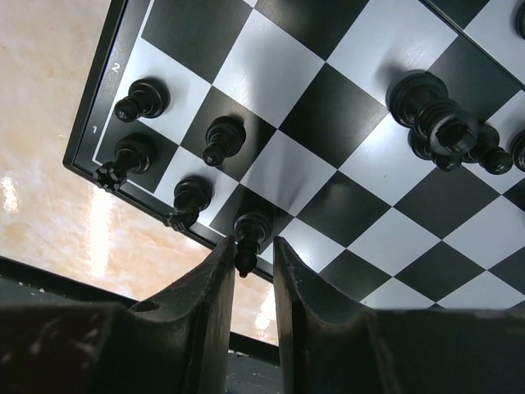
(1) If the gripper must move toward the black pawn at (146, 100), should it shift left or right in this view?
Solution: Left
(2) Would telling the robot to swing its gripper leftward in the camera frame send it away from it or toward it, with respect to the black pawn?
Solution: Toward it
